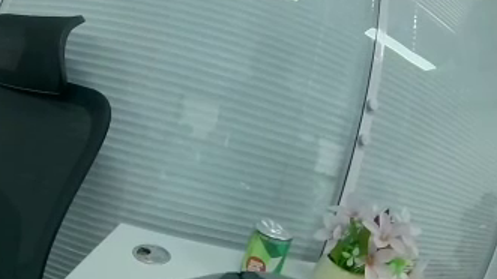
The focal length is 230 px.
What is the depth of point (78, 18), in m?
0.329
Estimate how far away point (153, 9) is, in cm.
45.3
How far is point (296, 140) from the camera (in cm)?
54.1
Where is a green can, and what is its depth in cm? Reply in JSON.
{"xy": [269, 242], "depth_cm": 32.1}
